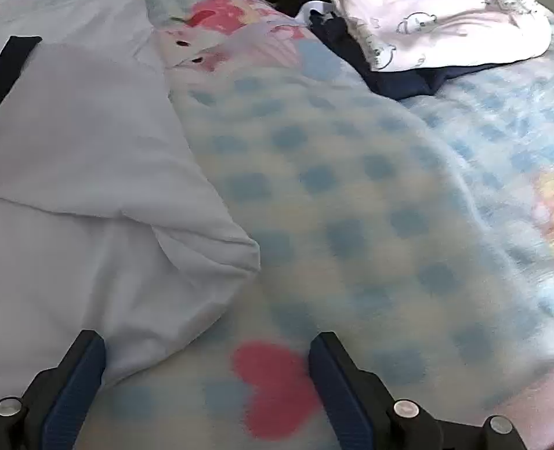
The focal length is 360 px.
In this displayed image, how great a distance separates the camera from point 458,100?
8.73 inches

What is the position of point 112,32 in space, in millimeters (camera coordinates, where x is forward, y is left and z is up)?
(259, 136, 175)

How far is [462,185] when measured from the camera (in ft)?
0.512

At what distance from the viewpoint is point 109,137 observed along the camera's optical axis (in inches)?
5.05

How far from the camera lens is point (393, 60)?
0.231 metres

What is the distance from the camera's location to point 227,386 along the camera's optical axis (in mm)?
97

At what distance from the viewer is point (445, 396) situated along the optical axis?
9.9cm

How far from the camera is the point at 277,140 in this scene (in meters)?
0.167

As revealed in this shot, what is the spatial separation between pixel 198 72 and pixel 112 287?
16.6 centimetres

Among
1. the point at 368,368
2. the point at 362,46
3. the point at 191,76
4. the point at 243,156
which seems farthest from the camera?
the point at 362,46

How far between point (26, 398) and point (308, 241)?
104 millimetres

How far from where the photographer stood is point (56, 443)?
2.16 inches

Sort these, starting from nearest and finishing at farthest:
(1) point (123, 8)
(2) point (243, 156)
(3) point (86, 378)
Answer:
(3) point (86, 378) → (2) point (243, 156) → (1) point (123, 8)

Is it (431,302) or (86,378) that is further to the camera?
(431,302)

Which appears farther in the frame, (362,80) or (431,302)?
(362,80)

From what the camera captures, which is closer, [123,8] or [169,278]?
[169,278]

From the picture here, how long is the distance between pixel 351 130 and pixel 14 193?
0.160m

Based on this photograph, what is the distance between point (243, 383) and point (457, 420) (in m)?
0.074

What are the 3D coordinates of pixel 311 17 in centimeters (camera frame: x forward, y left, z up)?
(30.2, -4.3, 19.9)

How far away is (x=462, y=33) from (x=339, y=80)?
118mm

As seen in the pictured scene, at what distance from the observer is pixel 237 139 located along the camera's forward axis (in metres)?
0.165

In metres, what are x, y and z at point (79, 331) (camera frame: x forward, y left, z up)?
(0.096, 0.061, -0.034)

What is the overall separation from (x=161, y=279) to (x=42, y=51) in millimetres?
124
